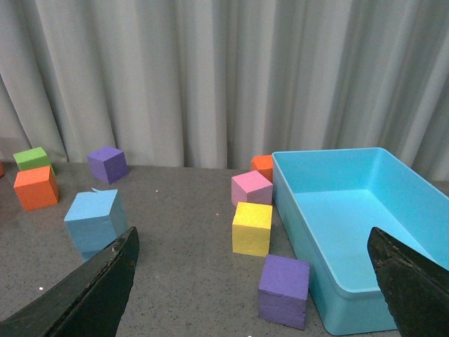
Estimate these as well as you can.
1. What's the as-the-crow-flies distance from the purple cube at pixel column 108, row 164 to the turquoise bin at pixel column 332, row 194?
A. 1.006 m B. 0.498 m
B.
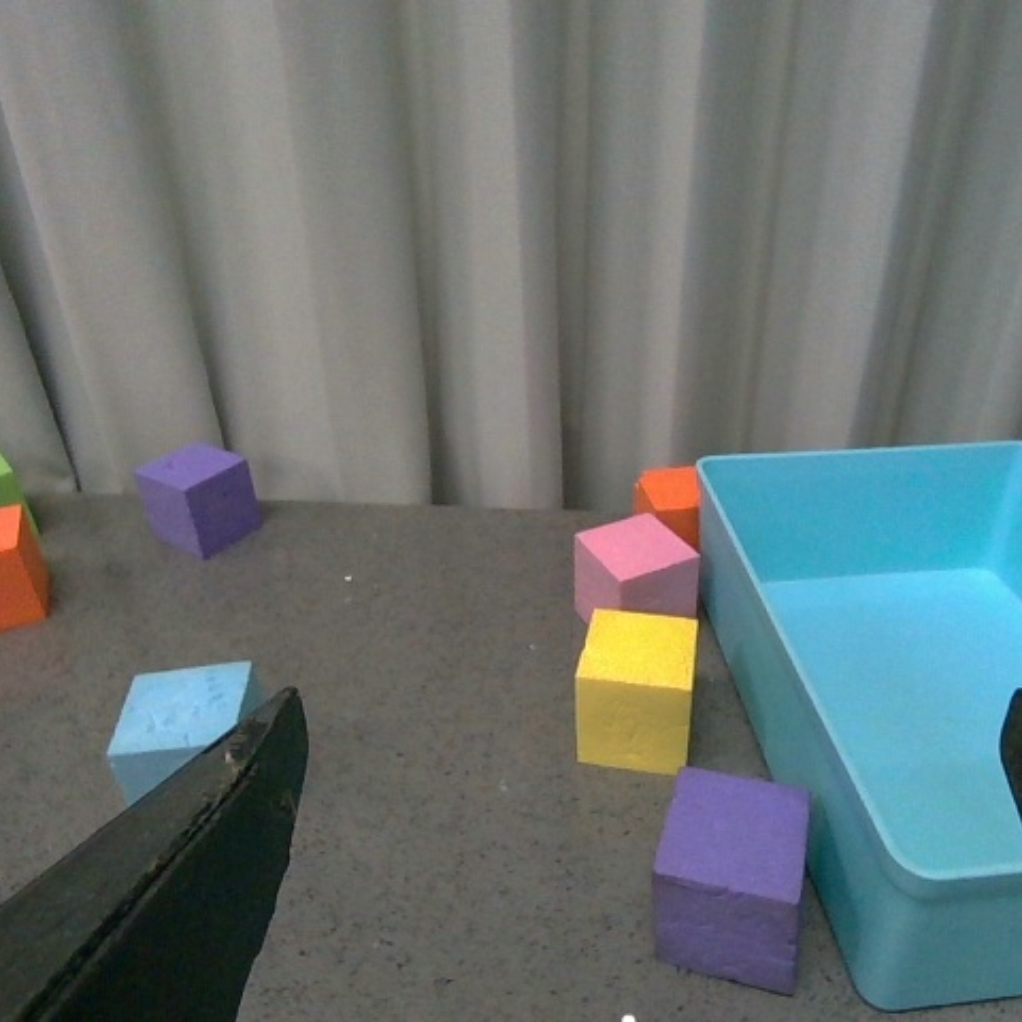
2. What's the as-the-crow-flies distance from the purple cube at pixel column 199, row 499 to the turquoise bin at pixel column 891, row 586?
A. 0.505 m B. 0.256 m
A.
